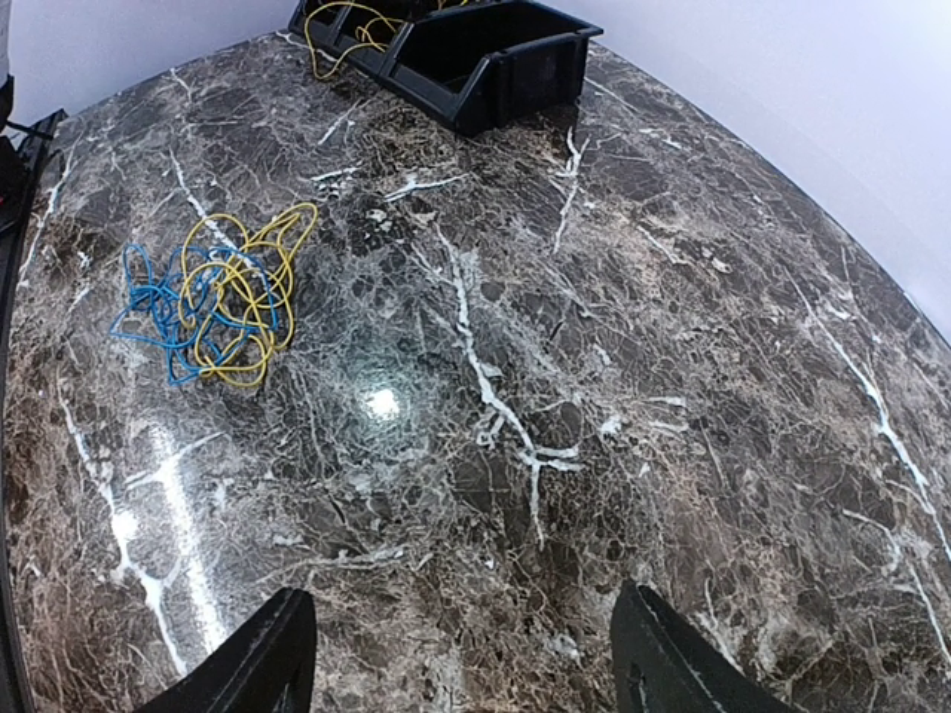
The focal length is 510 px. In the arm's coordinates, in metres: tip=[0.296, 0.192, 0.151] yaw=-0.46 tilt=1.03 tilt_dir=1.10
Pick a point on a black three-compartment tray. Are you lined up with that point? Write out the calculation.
Black three-compartment tray: at (486, 63)
Spot straight below the gripper: (457, 639)
Offset right in the image: about 0.019 m
Offset up in the image: about 0.379 m
Image right, in the arm's axes = (cos(yaw), sin(yaw)) = (cos(-0.46), sin(-0.46)) = (0.896, -0.444)
Image up, in the arm's axes = (-sin(yaw), cos(yaw)) = (0.444, 0.896)
Move = offset right * image right + offset up * image up = 0.019 * (0.896, -0.444) + 0.379 * (0.444, 0.896) = (0.185, 0.331) m
Target = tip + move = (0.296, 0.192) + (0.185, 0.331) = (0.481, 0.523) m
Length of the move = sqrt(0.185^2 + 0.331^2) = 0.379 m
Lined up (within 0.02 m)? 0.379 >= 0.02, so no
